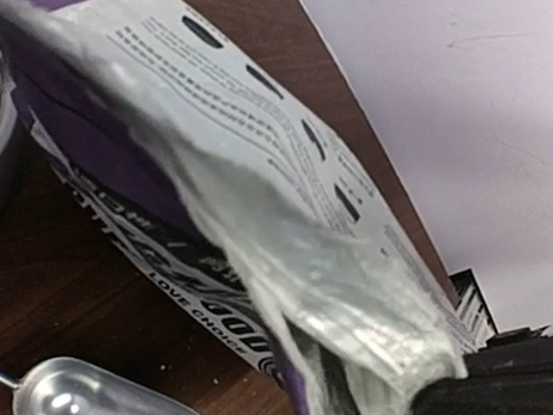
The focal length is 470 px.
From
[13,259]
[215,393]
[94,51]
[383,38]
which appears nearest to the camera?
[94,51]

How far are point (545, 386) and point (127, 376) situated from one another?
25.7cm

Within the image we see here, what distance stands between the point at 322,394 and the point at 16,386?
0.188m

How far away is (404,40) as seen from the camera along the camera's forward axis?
0.664 meters

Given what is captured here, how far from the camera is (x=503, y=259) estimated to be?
67.3 centimetres

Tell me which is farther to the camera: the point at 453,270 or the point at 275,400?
the point at 453,270

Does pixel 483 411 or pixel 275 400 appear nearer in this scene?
pixel 483 411

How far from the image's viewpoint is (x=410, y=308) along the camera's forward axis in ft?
0.328

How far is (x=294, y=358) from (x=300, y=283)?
0.051 feet

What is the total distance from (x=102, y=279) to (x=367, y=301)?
0.239 meters

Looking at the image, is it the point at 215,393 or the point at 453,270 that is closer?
the point at 215,393

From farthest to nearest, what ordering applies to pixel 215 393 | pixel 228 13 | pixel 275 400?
1. pixel 228 13
2. pixel 275 400
3. pixel 215 393

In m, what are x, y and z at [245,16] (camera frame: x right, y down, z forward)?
(-0.040, -0.234, 0.547)

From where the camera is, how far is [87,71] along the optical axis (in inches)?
4.19

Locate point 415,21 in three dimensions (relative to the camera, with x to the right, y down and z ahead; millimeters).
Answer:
(204, -279, 648)

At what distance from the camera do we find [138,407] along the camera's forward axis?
221mm

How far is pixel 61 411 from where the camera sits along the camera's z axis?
0.682 feet

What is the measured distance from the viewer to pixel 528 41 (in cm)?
56.6

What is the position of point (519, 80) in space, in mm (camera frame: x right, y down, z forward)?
(340, -181, 588)

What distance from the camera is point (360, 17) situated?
0.691m

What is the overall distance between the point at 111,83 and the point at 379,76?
650 millimetres

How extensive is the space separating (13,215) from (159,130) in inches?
8.32

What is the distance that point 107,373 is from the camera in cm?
22.3
